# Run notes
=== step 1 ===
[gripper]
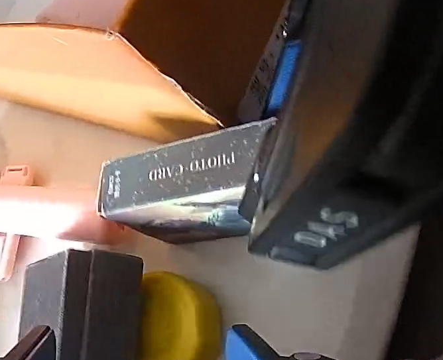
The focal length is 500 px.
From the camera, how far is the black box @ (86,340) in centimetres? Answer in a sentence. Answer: The range from the camera to the black box @ (86,340) is 16.3cm.
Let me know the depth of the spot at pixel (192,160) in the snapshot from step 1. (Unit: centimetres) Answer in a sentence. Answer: The z-distance from the camera to the spot at pixel (192,160) in the snapshot from step 1 is 16.8cm.
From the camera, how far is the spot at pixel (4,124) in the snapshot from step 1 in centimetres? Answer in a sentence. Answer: The camera is separated from the spot at pixel (4,124) in the snapshot from step 1 by 32.8cm.
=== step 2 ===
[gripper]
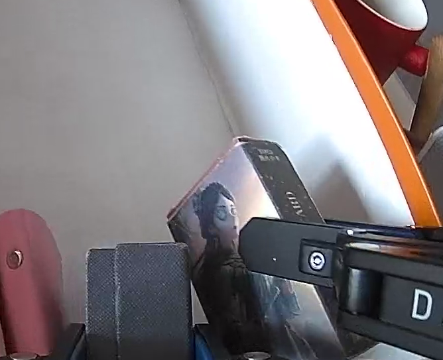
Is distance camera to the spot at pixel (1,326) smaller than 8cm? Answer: No.
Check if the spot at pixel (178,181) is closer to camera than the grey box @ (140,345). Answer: No.
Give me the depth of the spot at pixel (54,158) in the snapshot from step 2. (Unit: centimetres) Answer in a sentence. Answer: From where the picture was taken, the spot at pixel (54,158) in the snapshot from step 2 is about 24.9cm away.
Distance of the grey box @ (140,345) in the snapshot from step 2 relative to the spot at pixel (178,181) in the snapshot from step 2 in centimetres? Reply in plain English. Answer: Straight-line distance, the spot at pixel (178,181) in the snapshot from step 2 to the grey box @ (140,345) in the snapshot from step 2: 15.3cm.
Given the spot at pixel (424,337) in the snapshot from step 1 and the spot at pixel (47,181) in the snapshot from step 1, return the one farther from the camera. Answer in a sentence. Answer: Out of the spot at pixel (424,337) in the snapshot from step 1 and the spot at pixel (47,181) in the snapshot from step 1, the one further from the camera is the spot at pixel (47,181) in the snapshot from step 1.
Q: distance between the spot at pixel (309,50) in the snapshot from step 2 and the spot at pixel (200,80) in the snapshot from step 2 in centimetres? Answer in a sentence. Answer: Measured in 3D, the distance from the spot at pixel (309,50) in the snapshot from step 2 to the spot at pixel (200,80) in the snapshot from step 2 is 9.1cm.
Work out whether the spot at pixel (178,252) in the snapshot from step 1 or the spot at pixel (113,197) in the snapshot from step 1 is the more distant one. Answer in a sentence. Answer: Between the spot at pixel (178,252) in the snapshot from step 1 and the spot at pixel (113,197) in the snapshot from step 1, the more distant from the lens is the spot at pixel (178,252) in the snapshot from step 1.
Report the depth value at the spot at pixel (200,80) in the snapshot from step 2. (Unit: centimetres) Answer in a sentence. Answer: In camera coordinates, the spot at pixel (200,80) in the snapshot from step 2 has a depth of 31.1cm.
